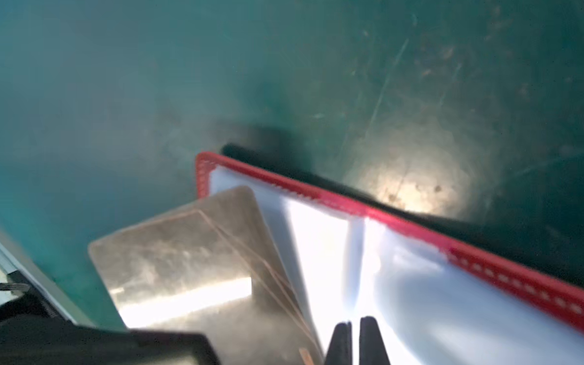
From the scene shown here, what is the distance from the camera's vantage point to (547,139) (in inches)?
2.57

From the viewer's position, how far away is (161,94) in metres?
0.157

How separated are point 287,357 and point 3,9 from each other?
0.294 meters

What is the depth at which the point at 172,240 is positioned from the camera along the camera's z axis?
0.352 ft

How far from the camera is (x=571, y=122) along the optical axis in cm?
6.2

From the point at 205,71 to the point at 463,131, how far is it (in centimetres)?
9.9

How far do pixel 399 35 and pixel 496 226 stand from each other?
5.2 centimetres

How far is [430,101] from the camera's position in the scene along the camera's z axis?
0.080 m

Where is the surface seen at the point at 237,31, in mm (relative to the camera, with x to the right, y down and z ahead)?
(-18, -50, 117)

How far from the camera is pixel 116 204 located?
220mm

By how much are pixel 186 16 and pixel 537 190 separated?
0.131 m

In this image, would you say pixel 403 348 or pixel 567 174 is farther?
pixel 403 348

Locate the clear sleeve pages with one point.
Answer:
(508,363)

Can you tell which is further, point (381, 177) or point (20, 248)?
point (20, 248)

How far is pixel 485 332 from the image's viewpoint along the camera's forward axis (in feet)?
0.262

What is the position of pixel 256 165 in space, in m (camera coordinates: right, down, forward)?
(-0.012, -0.007, 0.129)

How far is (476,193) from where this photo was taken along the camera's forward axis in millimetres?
79

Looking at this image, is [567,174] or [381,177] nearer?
[567,174]
